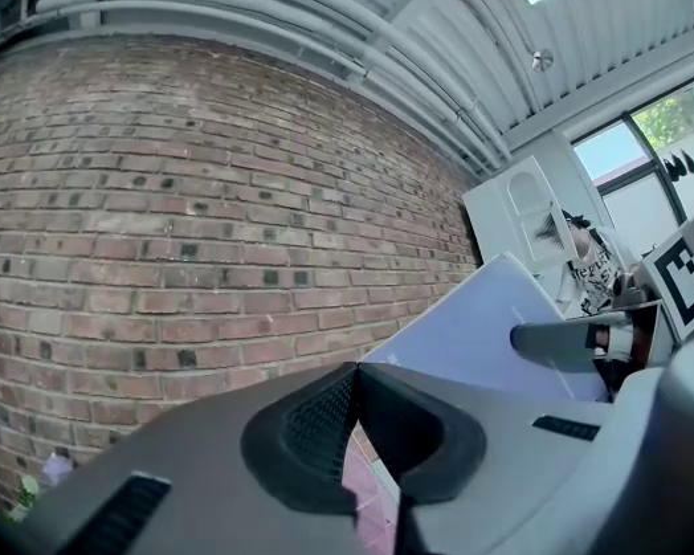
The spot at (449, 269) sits 95.3 cm from the camera.
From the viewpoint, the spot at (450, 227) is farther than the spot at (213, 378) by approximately 72.2 cm.
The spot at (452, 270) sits 96.9 cm from the camera.
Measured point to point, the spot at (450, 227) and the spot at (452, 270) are 30.7 cm apart.
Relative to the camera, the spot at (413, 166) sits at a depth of 104.5 cm.
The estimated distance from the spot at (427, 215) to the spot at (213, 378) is 107.2 cm.
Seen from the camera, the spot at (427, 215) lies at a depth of 96.7 cm.
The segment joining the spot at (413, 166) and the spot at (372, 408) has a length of 126.2 cm.
